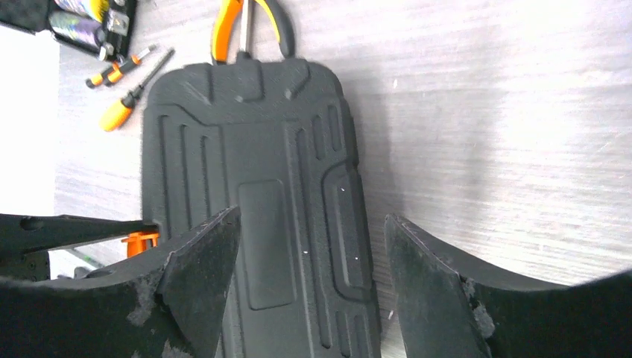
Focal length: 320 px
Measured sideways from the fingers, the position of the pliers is 3.1 cm to the left.
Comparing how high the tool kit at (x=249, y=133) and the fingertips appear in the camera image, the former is higher.
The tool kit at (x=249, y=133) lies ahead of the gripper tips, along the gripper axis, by 7.5 cm.
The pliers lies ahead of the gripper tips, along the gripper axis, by 23.2 cm.
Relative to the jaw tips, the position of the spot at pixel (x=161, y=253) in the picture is lower.
